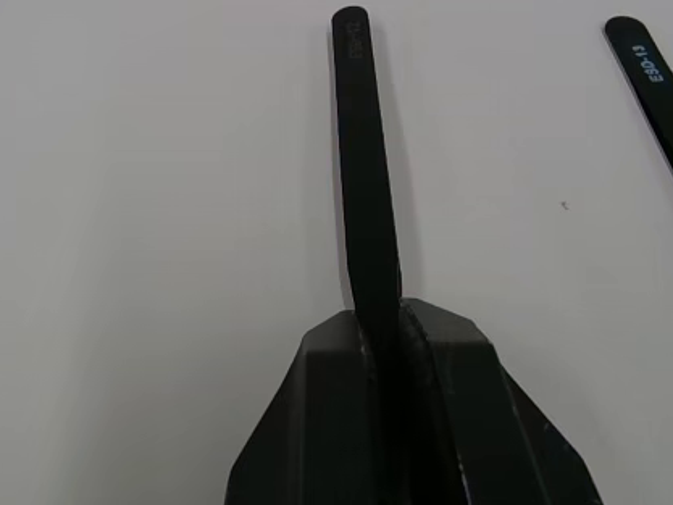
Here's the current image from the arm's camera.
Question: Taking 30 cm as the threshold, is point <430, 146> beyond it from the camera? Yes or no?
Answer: No

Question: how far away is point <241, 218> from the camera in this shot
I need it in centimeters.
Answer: Point <241, 218> sits about 11.2 cm away.

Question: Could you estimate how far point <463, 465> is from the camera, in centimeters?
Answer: 6.2 cm or so.

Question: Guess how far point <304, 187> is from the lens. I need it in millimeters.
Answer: About 116 mm from the camera.

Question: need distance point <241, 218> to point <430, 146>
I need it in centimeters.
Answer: About 3.8 cm, straight-line.

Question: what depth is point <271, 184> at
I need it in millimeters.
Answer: 116 mm.

